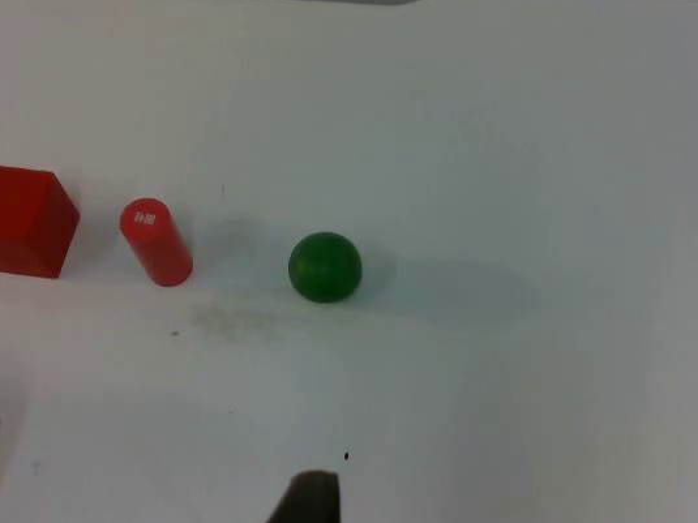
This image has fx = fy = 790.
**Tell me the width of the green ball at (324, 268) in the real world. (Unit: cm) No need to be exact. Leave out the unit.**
4

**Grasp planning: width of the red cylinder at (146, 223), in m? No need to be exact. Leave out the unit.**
0.03

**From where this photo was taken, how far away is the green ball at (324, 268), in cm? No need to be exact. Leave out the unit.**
47

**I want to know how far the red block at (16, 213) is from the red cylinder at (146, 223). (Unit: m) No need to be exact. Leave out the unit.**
0.08

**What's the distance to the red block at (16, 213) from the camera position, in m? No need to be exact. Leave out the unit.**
0.47

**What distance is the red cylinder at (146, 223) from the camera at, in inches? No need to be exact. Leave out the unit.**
18

